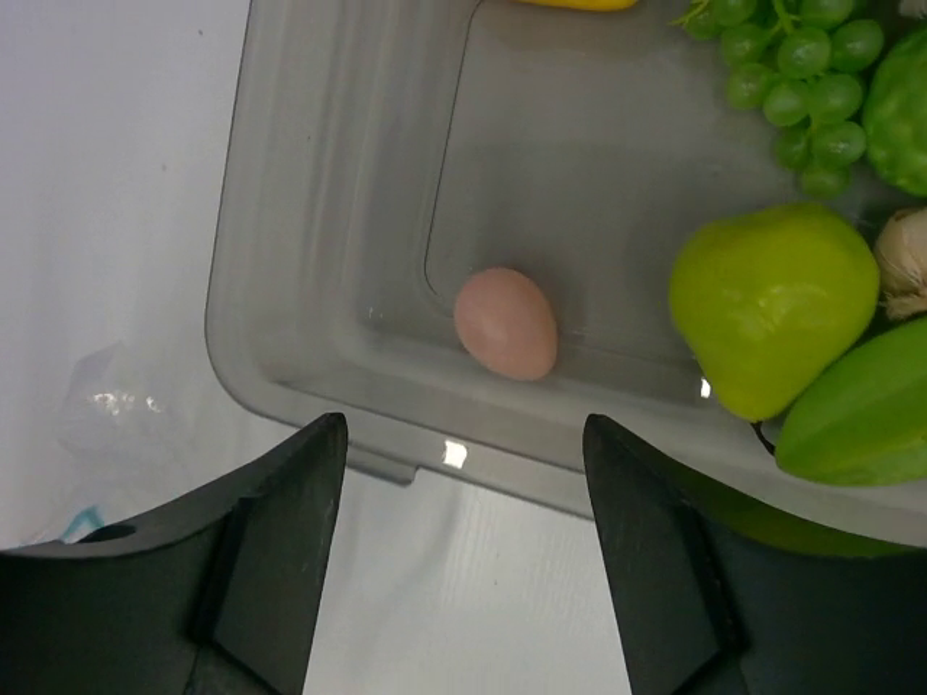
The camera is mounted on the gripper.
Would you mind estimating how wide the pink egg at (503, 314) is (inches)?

roughly 2 inches

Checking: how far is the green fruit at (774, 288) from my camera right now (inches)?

roughly 8 inches

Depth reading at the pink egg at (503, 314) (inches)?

roughly 10 inches

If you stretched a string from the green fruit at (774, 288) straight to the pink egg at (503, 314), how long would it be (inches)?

roughly 4 inches

